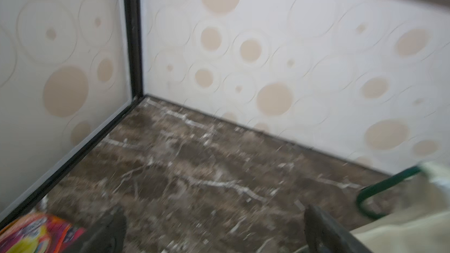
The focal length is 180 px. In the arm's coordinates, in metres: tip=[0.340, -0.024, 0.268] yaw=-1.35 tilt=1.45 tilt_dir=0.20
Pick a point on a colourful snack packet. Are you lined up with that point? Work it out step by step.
Colourful snack packet: pixel (23, 245)
Where the gripper would land if lowered straight down: below the picture
Error right in the picture ≈ -0.210 m
Error up in the picture ≈ 0.055 m
Picture right, in the arm's axes = (cos(yaw), sin(yaw)) = (cos(-1.35), sin(-1.35)) = (0.219, -0.976)
Picture up, in the arm's axes = (-sin(yaw), cos(yaw)) = (0.976, 0.219)
Move = error right × picture right + error up × picture up = -0.210 × (0.219, -0.976) + 0.055 × (0.976, 0.219) = (0.008, 0.217) m
New position = tip + move = (0.340, -0.024) + (0.008, 0.217) = (0.348, 0.193) m
Distance to move = √(0.008² + 0.217²) = 0.217 m
Lined up (within 0.02 m)? 0.217 ≥ 0.02, so no
